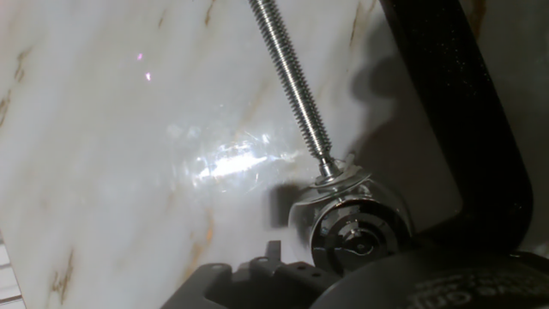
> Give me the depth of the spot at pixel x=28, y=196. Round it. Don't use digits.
twenty-nine centimetres
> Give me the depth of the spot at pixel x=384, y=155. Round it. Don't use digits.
twenty-nine centimetres
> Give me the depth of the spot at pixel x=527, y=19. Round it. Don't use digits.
twenty-eight centimetres
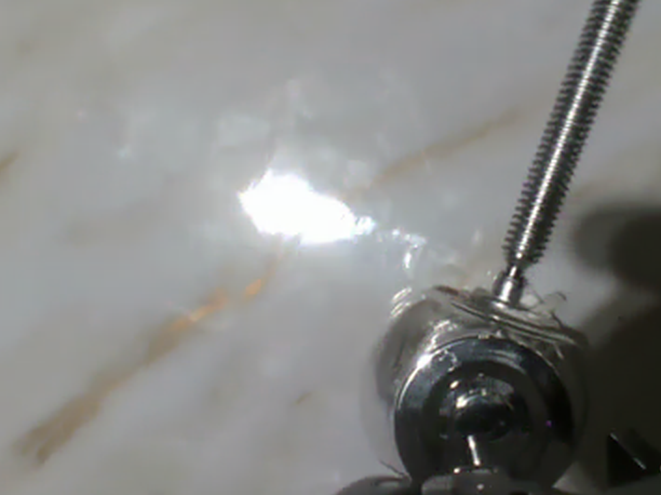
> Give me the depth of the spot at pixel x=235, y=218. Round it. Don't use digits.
thirty-three centimetres
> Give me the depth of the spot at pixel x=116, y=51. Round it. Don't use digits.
thirty-three centimetres
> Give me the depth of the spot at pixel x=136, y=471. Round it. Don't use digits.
thirty-four centimetres
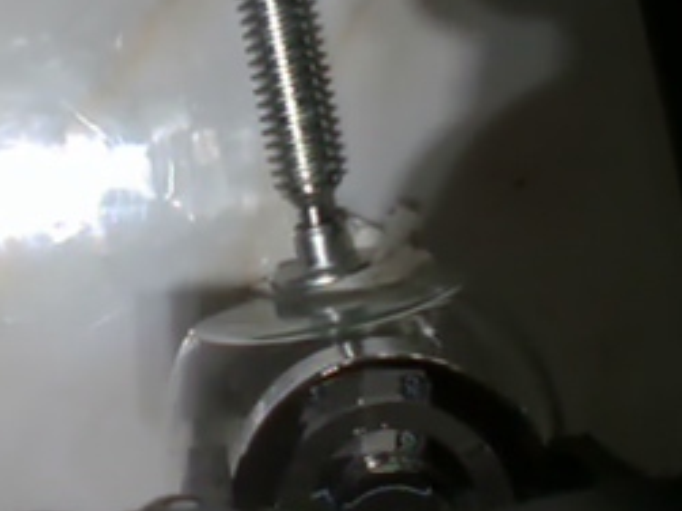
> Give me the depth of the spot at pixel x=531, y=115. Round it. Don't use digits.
twenty-eight centimetres
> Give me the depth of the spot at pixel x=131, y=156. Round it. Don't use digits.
twenty-seven centimetres
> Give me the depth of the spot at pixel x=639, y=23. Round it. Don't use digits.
twenty-eight centimetres
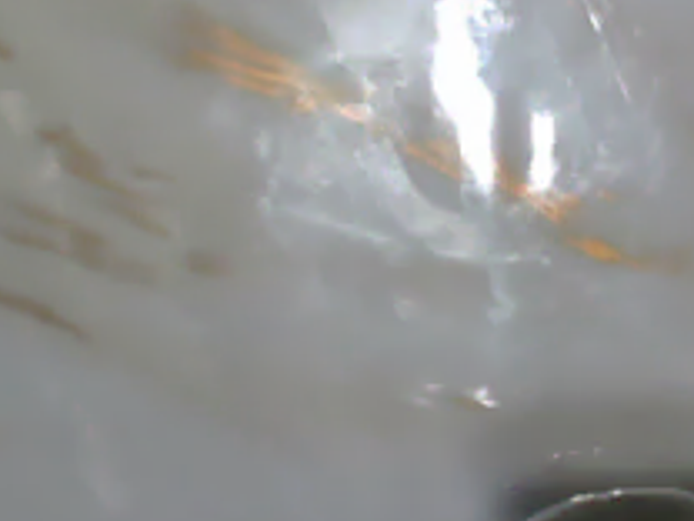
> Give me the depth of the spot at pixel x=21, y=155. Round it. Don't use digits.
thirty-six centimetres
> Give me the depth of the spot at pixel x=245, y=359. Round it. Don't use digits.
thirty-five centimetres
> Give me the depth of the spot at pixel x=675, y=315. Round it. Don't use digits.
thirty-four centimetres
